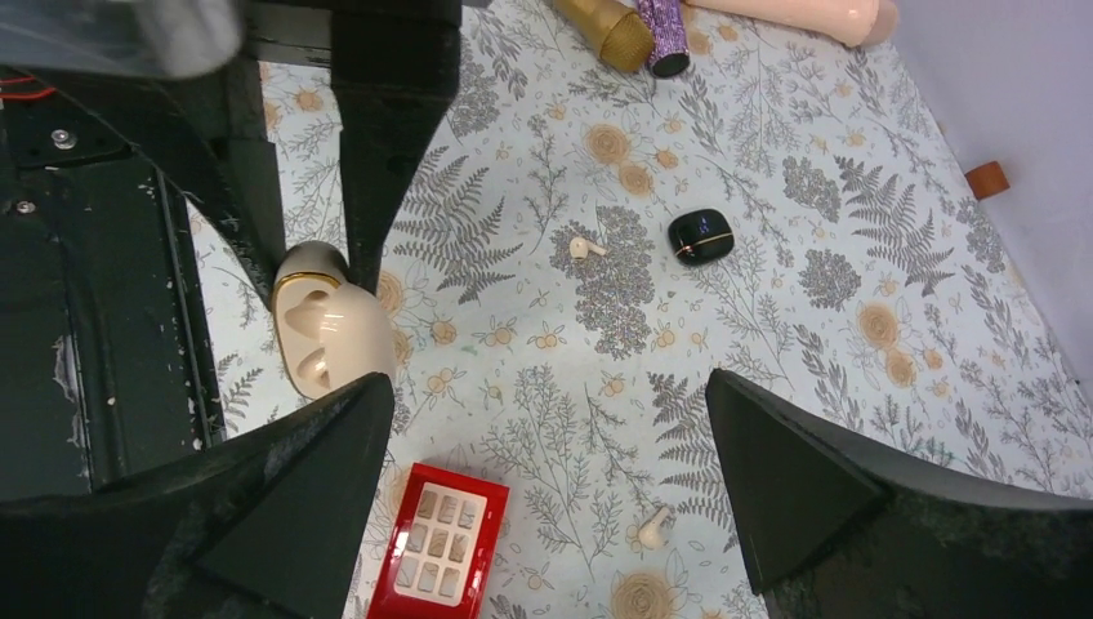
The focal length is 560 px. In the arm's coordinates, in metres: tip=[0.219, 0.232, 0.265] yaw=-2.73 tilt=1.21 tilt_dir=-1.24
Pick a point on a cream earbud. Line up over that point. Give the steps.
Cream earbud: at (581, 245)
Going straight down, the gripper lands at: (481, 457)
Gap right in the image ≈ 0.071 m
Gap up in the image ≈ 0.163 m
Image right, in the arm's axes = (cos(yaw), sin(yaw)) = (cos(-2.73), sin(-2.73)) = (-0.916, -0.400)
Image up, in the arm's axes = (-sin(yaw), cos(yaw)) = (0.400, -0.916)
Move = gap right × image right + gap up × image up = 0.071 × (-0.916, -0.400) + 0.163 × (0.400, -0.916) = (0.000, -0.178) m
Target = tip + move = (0.219, 0.232) + (0.000, -0.178) = (0.219, 0.054) m
Distance to move = √(0.000² + (-0.178)²) = 0.178 m
Lined up to begin with (within 0.02 m)? 0.178 ≥ 0.02, so no
